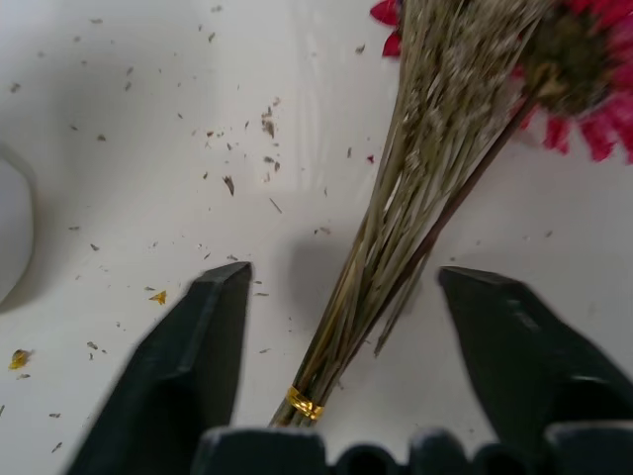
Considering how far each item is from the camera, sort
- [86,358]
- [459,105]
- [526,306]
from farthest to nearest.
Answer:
1. [86,358]
2. [459,105]
3. [526,306]

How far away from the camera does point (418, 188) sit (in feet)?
0.340

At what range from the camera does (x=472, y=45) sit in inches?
3.83

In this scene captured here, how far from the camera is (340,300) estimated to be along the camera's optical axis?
0.106 m

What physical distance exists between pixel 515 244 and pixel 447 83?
5.4 cm

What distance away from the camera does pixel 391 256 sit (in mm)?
106

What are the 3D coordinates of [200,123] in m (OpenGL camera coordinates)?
(-0.039, 0.039, -0.137)

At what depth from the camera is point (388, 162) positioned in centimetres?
10.5

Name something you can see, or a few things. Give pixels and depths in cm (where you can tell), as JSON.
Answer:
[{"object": "grass bouquet", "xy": [415, 199], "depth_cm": 10.4}, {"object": "gold tie", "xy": [304, 403]}]

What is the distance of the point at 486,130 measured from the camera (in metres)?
0.102

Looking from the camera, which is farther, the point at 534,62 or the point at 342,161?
the point at 342,161

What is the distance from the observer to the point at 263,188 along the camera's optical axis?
0.133m

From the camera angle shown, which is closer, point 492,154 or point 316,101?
point 492,154

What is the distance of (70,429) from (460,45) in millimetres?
164

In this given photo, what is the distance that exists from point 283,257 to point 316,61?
0.069 meters

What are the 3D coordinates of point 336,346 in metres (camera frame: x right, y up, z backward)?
(0.006, -0.030, -0.106)

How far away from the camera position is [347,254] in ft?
0.416

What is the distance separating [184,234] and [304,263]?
0.137 feet
